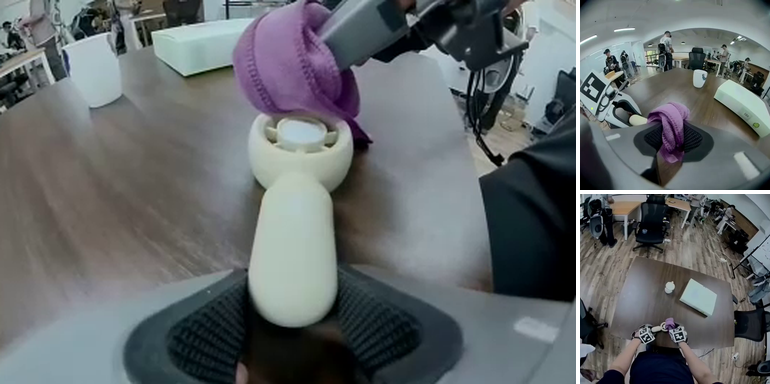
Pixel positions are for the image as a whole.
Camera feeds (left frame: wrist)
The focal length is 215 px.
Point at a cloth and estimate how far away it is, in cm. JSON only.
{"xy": [293, 67], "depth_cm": 11.5}
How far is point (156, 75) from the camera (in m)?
0.337
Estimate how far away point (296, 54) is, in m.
0.111
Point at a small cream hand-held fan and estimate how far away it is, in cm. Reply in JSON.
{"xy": [296, 188], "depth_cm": 10.7}
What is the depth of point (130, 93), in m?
0.279
